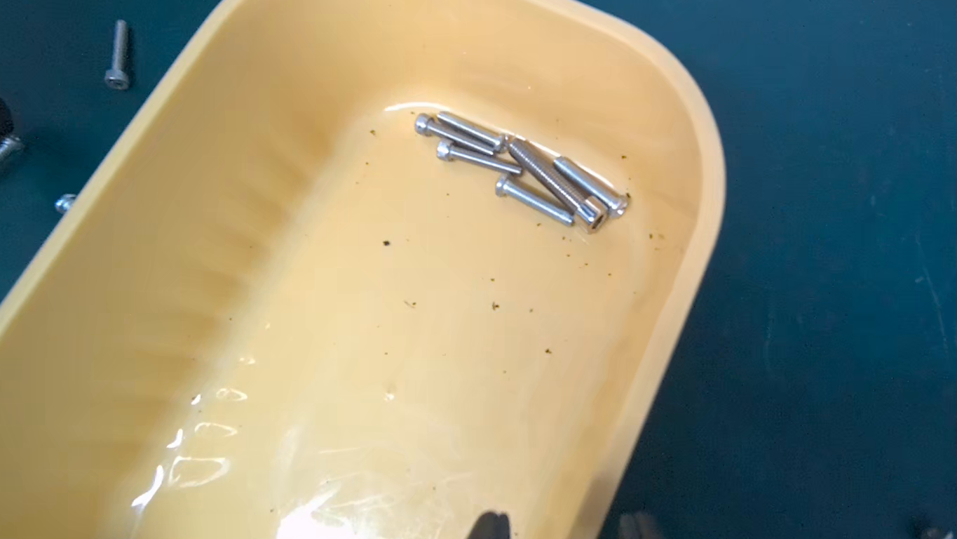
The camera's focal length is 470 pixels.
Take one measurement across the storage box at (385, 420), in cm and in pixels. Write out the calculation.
Physical size ≈ 16.8 cm
Edges: (24, 272), (606, 512)
Apparent size = √((606 − 24)² + (512 − 272)²) = 630 px
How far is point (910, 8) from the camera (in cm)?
20.9
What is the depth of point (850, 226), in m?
0.185
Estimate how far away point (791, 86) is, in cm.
20.3
